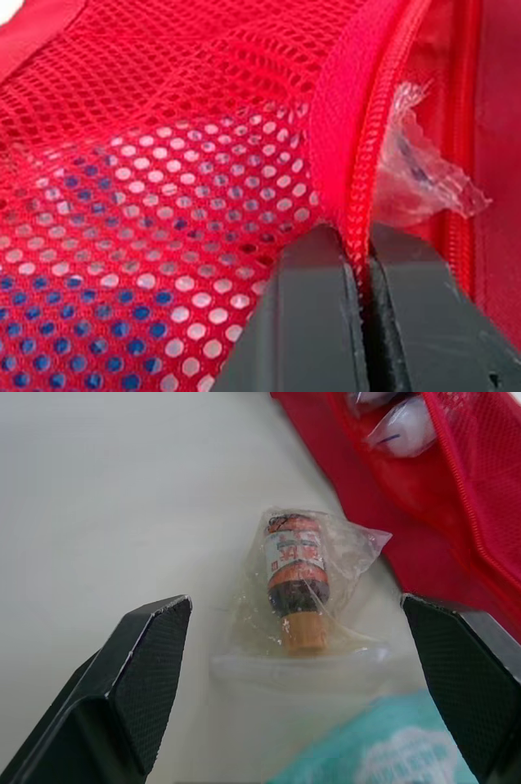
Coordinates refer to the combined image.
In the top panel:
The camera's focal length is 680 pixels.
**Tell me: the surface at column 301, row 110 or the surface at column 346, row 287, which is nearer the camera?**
the surface at column 346, row 287

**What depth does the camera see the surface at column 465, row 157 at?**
approx. 14.2cm

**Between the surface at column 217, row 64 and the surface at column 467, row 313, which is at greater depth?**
the surface at column 217, row 64

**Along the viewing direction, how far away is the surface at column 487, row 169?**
approx. 14.1cm

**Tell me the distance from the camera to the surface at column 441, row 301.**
approx. 7.0cm

